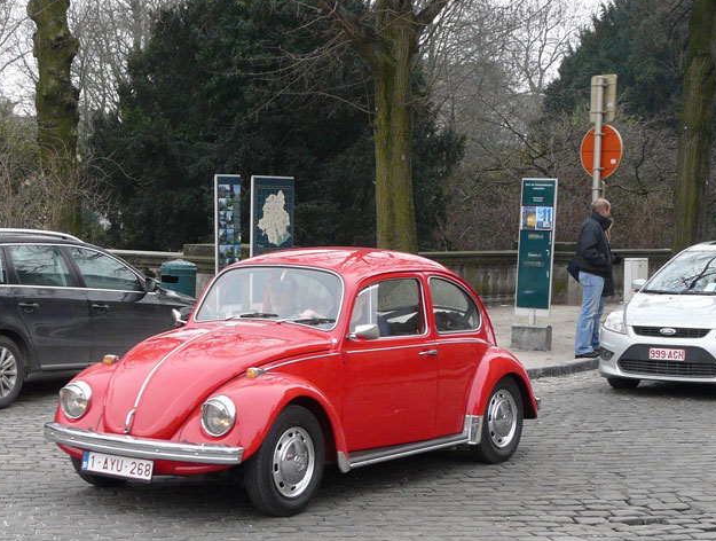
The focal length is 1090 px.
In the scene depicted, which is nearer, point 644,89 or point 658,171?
point 658,171

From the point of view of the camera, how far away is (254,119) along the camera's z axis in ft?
81.0

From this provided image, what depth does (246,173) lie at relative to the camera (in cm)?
2503

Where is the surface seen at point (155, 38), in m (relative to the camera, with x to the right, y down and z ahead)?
(-4.97, -5.68, 26.79)

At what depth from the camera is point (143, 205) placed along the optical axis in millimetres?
25695

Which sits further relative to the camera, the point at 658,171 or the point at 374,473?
the point at 658,171

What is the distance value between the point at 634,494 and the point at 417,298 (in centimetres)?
210

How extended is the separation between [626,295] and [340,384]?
12.6 m

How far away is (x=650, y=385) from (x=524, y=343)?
2897 millimetres

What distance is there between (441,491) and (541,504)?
74 centimetres

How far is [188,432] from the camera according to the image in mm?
6560

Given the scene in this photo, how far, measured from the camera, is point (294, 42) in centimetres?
2526

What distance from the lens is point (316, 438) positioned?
694cm

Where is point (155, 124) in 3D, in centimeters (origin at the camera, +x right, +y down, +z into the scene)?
(-475, -342, 2557)

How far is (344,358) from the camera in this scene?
7.29 meters

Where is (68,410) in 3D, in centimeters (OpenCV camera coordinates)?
(-189, 92, 709)

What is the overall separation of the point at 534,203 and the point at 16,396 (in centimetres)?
834

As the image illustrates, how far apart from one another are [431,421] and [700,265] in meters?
6.64

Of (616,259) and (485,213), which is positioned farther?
(485,213)

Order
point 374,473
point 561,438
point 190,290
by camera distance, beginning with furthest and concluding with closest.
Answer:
point 190,290
point 561,438
point 374,473

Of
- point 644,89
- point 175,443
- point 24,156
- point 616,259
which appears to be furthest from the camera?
point 644,89

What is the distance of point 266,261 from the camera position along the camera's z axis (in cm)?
801

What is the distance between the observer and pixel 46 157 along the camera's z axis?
68.3ft
